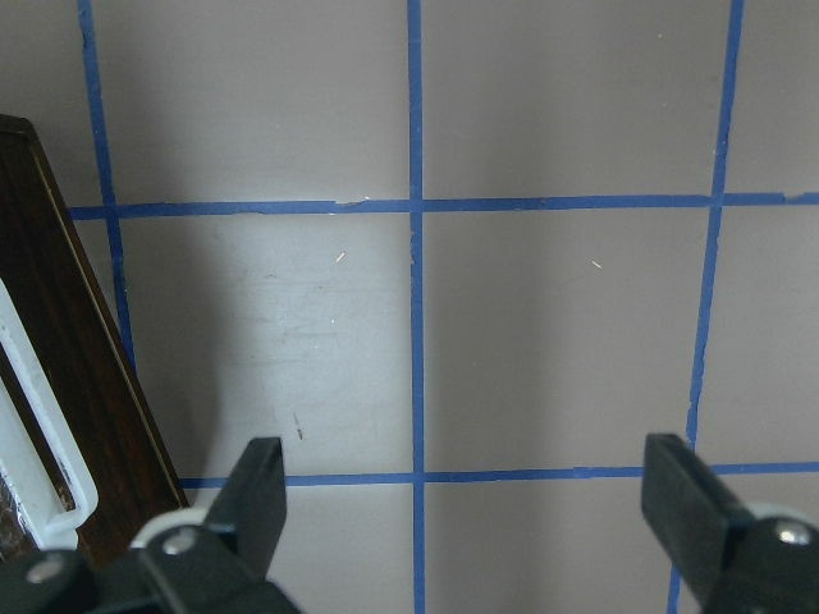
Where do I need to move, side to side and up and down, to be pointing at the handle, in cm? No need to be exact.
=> left: 23 centimeters, down: 12 centimeters
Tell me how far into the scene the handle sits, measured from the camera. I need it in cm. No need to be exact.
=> 34 centimeters
